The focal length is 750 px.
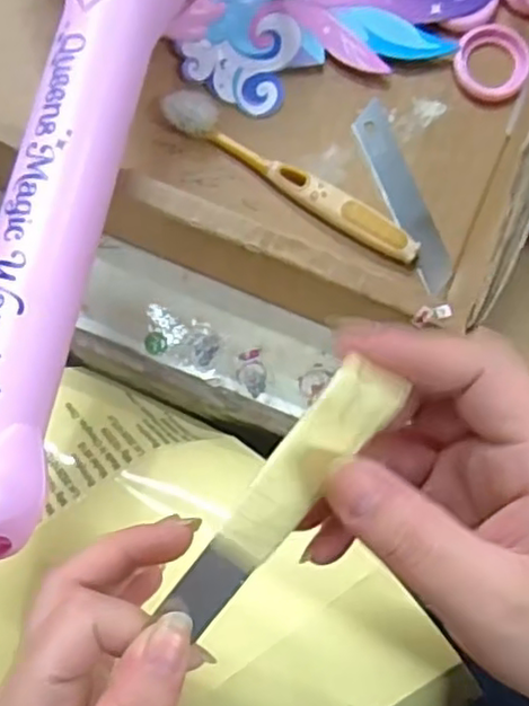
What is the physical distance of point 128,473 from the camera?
1.071 feet

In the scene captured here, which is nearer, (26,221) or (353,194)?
(26,221)

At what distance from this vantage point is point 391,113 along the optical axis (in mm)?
403

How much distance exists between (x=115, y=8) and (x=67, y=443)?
0.175 meters

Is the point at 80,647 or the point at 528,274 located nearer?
the point at 80,647

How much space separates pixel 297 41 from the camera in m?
0.398

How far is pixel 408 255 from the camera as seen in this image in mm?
375

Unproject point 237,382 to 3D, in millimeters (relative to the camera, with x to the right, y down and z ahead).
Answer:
(-14, 16, 364)

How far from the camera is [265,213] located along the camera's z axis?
38.0cm

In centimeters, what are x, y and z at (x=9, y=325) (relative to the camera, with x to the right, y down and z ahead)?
(-8.6, -0.9, 25.1)

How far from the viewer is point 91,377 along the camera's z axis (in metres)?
0.373

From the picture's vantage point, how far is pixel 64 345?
27.0 centimetres

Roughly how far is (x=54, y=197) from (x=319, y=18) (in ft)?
0.631

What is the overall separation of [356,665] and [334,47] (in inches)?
11.57

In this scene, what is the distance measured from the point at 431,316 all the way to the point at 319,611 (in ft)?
0.428

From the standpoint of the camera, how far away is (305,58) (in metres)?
0.397

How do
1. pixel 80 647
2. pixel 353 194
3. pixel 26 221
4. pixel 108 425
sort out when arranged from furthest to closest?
1. pixel 353 194
2. pixel 108 425
3. pixel 26 221
4. pixel 80 647

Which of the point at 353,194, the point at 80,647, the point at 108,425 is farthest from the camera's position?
the point at 353,194

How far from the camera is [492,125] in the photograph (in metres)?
0.398

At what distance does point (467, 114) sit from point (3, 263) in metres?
0.249

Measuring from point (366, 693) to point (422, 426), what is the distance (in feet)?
0.441

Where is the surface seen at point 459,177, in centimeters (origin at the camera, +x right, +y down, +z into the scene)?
(9.3, -8.1, 39.3)

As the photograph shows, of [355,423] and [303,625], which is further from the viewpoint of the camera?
[303,625]
